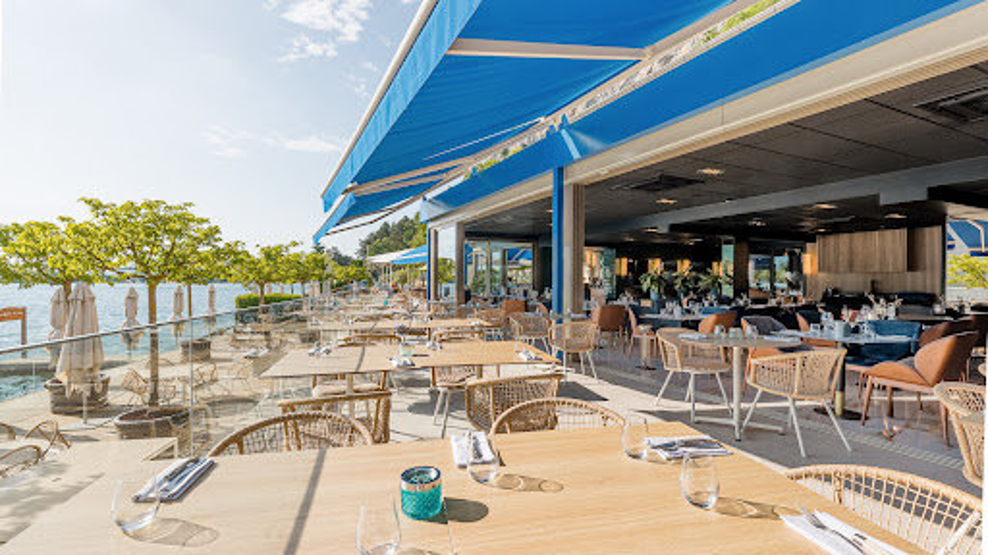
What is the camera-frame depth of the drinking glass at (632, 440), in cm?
170.8
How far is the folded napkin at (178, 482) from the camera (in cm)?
146.6
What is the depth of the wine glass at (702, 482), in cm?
129.5
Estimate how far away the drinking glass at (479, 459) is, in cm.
144.8
